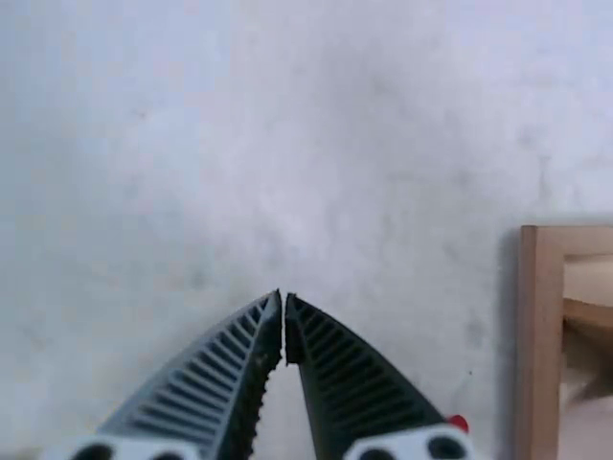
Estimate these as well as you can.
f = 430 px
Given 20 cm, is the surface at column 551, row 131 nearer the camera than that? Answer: Yes.
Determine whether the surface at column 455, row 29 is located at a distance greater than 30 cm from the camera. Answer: No.
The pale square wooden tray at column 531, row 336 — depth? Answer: ~14.0 cm.
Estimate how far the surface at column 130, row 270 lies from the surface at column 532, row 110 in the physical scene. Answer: ~13.7 cm.
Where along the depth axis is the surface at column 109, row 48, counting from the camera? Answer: ~13.1 cm.
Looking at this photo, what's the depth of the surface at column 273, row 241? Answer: ~13.5 cm.
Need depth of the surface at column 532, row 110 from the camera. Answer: ~14.1 cm.
